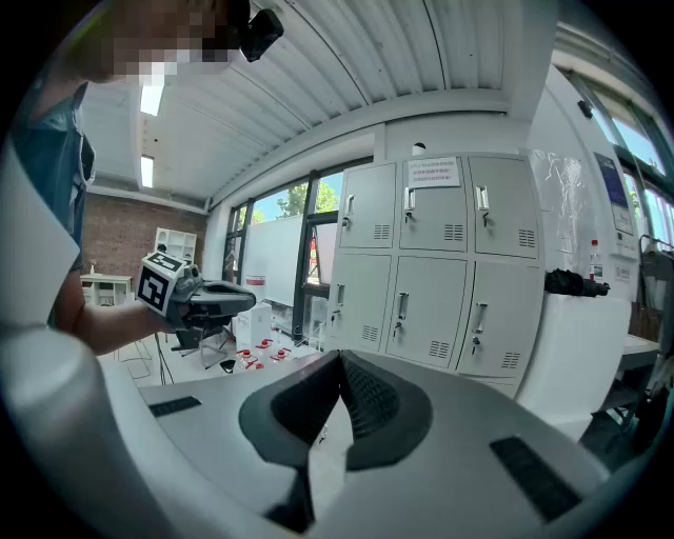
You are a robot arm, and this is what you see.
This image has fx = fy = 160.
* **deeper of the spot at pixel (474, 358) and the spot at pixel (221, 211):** spot at pixel (221, 211)
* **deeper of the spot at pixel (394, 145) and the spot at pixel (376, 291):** spot at pixel (394, 145)
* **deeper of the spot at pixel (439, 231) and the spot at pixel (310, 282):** spot at pixel (310, 282)
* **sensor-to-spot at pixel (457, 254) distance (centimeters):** 52
